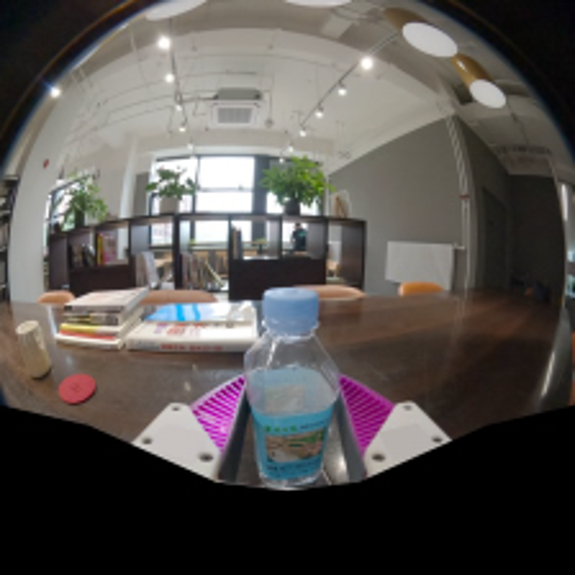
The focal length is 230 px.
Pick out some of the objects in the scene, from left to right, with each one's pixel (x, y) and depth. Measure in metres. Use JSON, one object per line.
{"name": "book", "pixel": [98, 301], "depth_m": 0.418}
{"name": "book", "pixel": [152, 334], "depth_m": 0.392}
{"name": "orange chair", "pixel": [157, 296], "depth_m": 0.780}
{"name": "green potted plant", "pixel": [170, 191], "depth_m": 1.507}
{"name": "book", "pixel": [173, 311], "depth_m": 0.534}
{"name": "white air conditioner", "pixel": [240, 106], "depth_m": 2.500}
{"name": "green potted plant", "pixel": [299, 183], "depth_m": 1.675}
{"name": "orange chair", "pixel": [324, 291], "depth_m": 0.956}
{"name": "orange chair", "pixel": [409, 288], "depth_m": 1.071}

